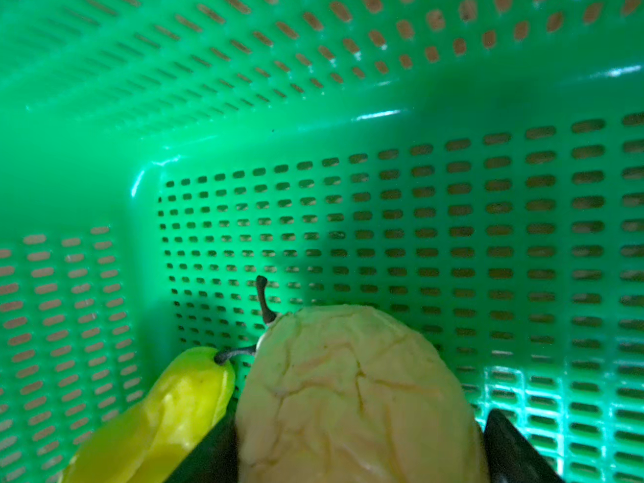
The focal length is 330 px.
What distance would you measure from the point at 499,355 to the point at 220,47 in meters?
0.125

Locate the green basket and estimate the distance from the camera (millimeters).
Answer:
[564, 210], 90 millimeters

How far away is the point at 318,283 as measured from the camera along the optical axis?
14.2 cm

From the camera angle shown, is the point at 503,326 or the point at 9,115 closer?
the point at 503,326

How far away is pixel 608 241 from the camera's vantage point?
86 mm

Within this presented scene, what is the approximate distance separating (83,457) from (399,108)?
183 millimetres

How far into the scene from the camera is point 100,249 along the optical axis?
191 millimetres

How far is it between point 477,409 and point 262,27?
135mm

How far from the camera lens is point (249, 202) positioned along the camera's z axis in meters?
0.154

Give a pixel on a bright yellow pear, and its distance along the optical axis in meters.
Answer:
[143, 438], 0.150 meters

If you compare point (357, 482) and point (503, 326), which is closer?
point (357, 482)

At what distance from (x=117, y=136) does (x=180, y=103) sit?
0.055 meters

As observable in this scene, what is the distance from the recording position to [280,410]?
0.078 meters

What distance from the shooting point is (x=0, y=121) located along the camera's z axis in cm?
14.4

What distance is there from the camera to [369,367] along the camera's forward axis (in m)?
0.079

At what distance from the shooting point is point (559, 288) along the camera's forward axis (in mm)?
94

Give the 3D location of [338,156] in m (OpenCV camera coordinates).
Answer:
(0.007, -0.030, 0.127)

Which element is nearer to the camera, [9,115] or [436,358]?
[436,358]

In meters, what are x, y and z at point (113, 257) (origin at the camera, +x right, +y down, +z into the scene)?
(-0.111, 0.008, 0.195)
